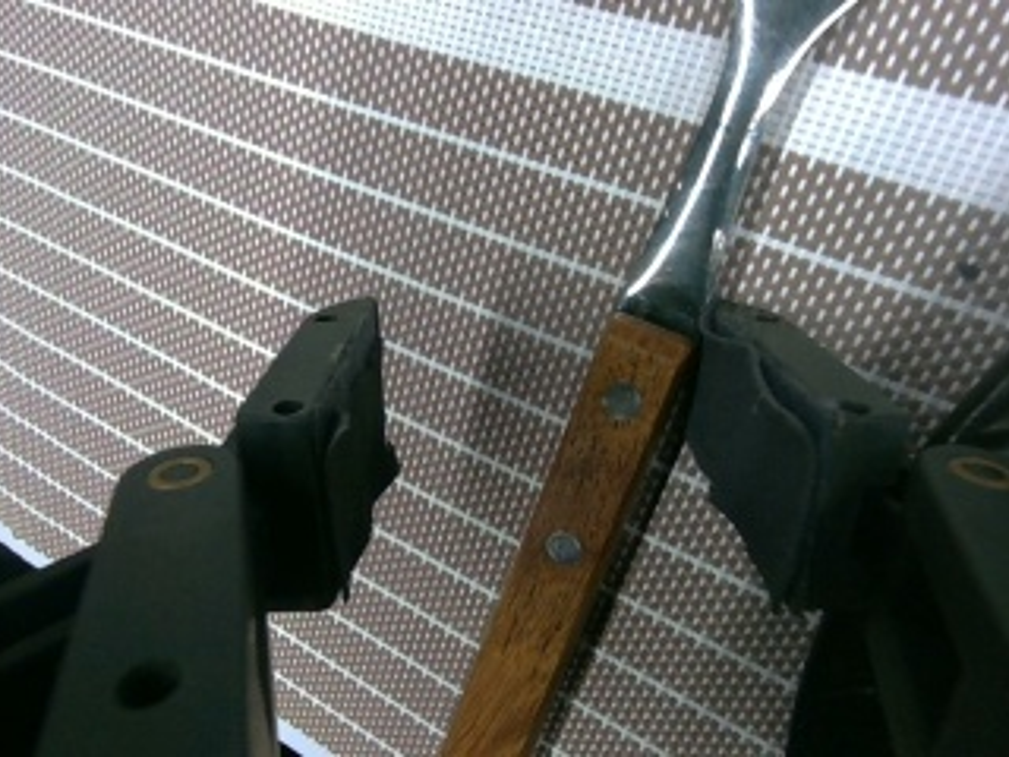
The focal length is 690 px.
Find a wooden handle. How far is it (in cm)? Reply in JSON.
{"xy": [638, 370], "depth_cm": 9.6}
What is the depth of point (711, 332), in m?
0.10
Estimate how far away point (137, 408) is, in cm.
16.5
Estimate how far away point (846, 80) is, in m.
0.09
